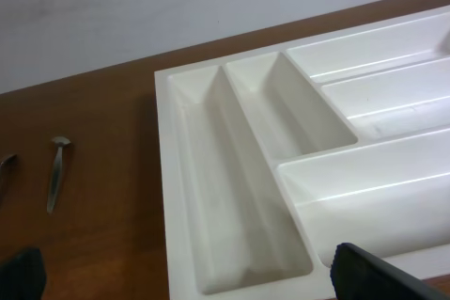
**From the tips of the fingers, how far is it to the metal spoon at [61, 141] (cm)? Leave out the unit.**
38.0

